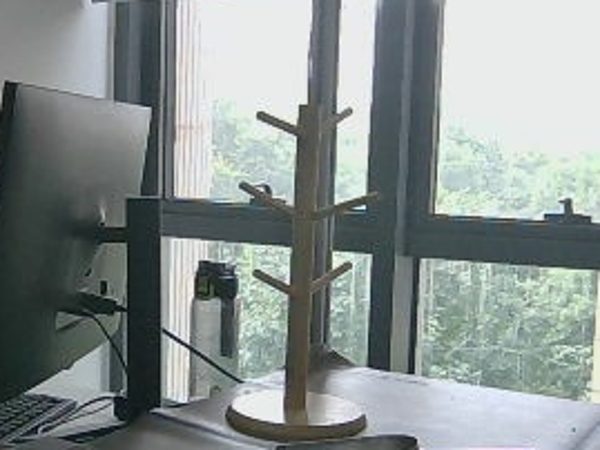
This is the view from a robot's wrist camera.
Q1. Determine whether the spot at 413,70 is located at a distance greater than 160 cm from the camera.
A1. Yes

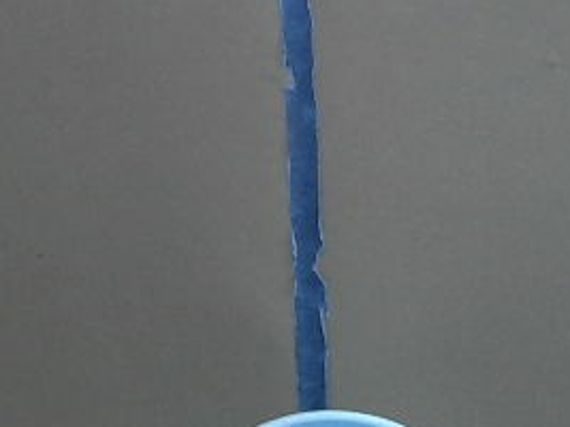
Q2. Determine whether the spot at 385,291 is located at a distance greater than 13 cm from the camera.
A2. Yes

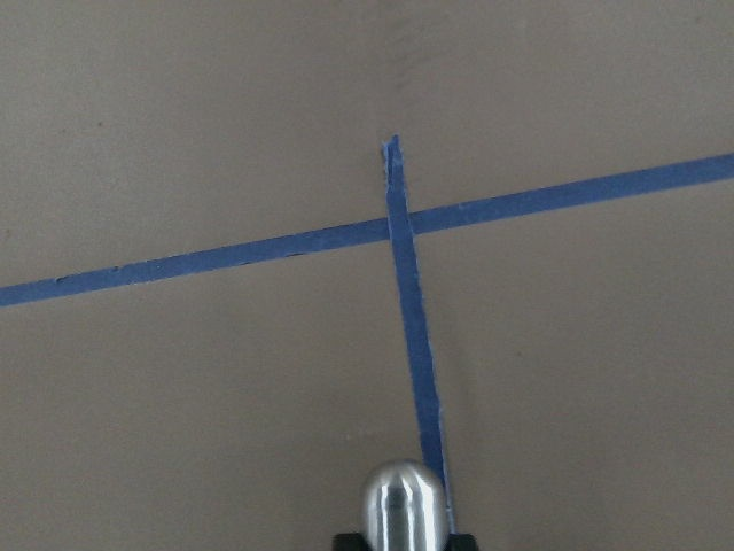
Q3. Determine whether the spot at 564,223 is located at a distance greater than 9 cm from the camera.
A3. Yes

